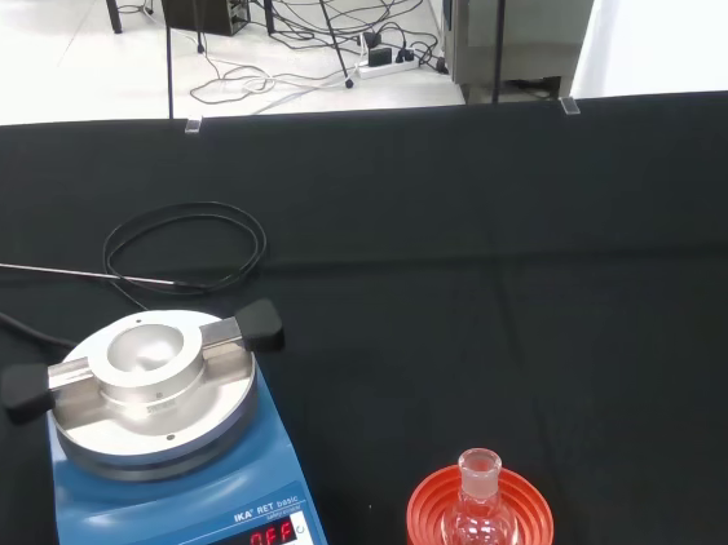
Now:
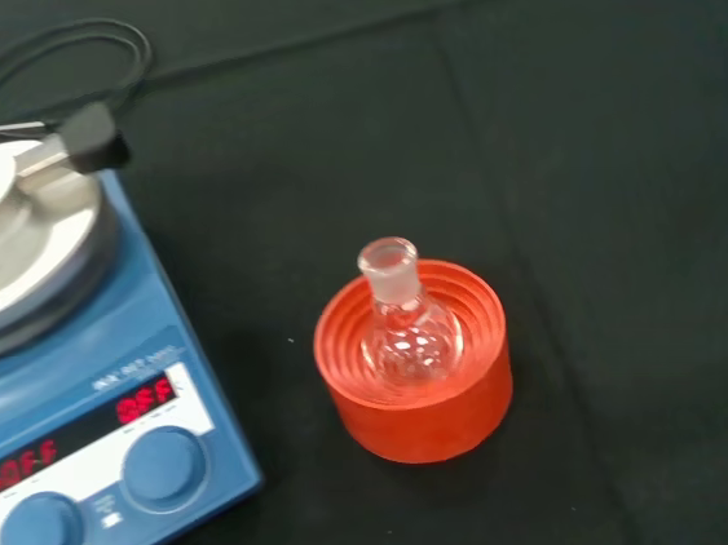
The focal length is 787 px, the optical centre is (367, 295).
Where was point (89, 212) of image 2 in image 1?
[247, 380]
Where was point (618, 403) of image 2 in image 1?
out of view
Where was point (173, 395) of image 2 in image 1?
[294, 537]
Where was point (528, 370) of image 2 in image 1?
out of view
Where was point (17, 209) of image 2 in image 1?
[198, 369]
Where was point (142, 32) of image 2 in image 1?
[259, 224]
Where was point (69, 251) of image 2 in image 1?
[231, 408]
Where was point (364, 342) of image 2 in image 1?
[442, 521]
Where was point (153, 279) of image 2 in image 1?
[283, 441]
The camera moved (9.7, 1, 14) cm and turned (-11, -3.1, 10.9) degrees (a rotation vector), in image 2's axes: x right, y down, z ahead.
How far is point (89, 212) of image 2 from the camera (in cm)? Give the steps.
Same point in image 1: (247, 380)
Lens distortion: small
Corrected for the turn = (247, 380) rotated by (11, 3.1, -10.9) degrees = (294, 246)
Parallax in x = 294 - 89 = 205 px
Pixels from centre = 294 - 367 = -73 px
Depth = (focal length * move right - pixels from centre * move ahead) / parallax = (787 * 9.7 - (-73) * 14) / 205 = (7633.9 - (-1022)) / 205 = 8655.9 / 205 = 42.2 cm
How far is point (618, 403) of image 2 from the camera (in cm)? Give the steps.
Same point in image 1: out of view, so can't triangulate
Estimated depth: about 39.5 cm
